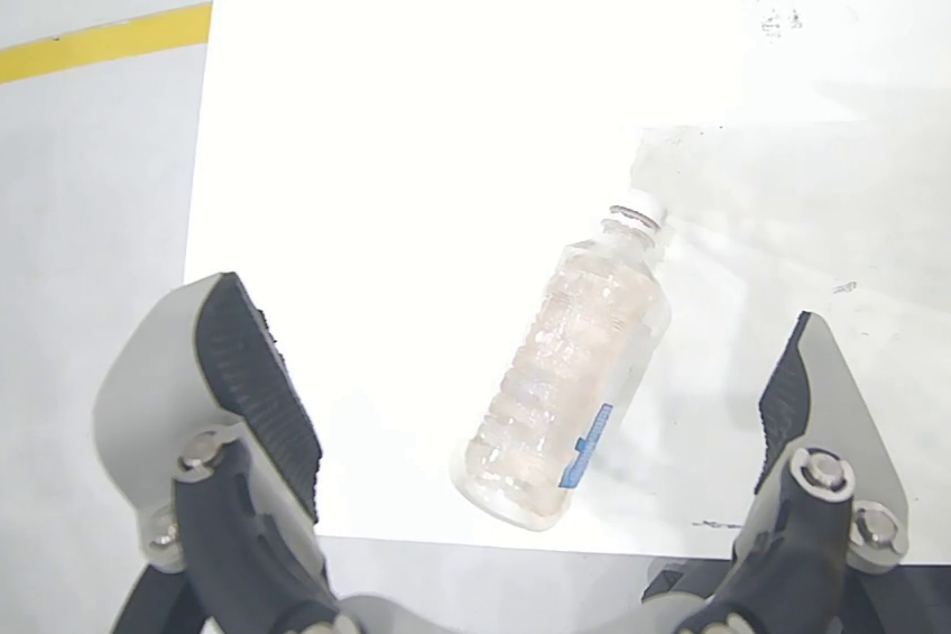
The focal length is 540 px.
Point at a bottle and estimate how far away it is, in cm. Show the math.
Position in the image: (572, 378)
Opposite edges: (501, 517), (658, 201)
Size in the image = sqrt((658 - 501)^2 + (517 - 201)^2) = 353 px
Actual size ≈ 18.8 cm
Depth = focal length * actual size / size in the image = 540 * 18.8 / 353 = 28.8 cm
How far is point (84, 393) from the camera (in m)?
1.101
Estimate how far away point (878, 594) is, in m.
0.077
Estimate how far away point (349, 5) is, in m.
0.381
